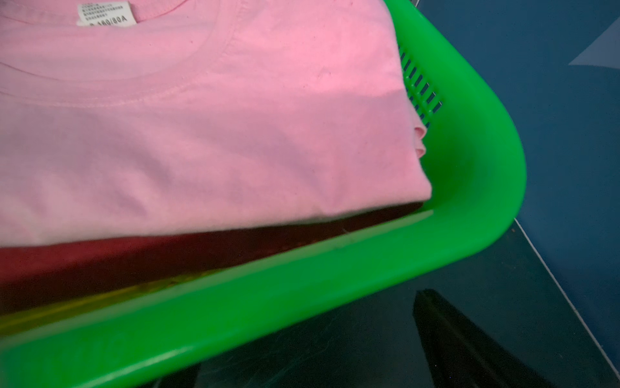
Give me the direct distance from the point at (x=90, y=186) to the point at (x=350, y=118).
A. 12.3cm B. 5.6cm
A. 12.3cm
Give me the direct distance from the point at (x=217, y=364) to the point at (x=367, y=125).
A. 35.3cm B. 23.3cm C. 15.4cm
C. 15.4cm
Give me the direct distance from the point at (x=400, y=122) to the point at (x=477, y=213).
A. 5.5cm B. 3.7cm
A. 5.5cm
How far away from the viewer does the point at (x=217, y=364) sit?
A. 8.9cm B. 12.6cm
B. 12.6cm
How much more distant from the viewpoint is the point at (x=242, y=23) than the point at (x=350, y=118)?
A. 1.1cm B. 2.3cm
B. 2.3cm
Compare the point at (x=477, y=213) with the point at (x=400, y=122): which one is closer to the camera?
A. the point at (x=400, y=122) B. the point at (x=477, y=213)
B. the point at (x=477, y=213)
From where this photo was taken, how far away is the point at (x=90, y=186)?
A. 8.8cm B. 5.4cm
A. 8.8cm
